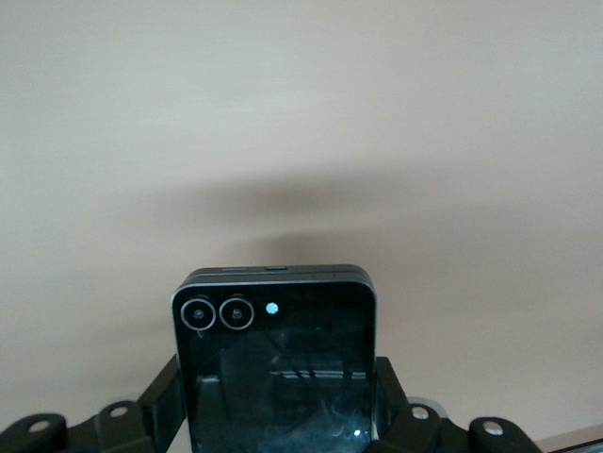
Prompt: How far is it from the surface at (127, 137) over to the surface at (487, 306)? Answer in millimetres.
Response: 294 mm

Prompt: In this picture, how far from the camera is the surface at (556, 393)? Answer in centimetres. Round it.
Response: 32 cm

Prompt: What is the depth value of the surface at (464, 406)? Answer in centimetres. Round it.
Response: 31 cm

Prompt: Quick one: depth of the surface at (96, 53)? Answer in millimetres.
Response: 222 mm

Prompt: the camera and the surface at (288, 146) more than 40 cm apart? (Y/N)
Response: N

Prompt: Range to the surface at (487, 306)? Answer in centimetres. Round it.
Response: 29 cm

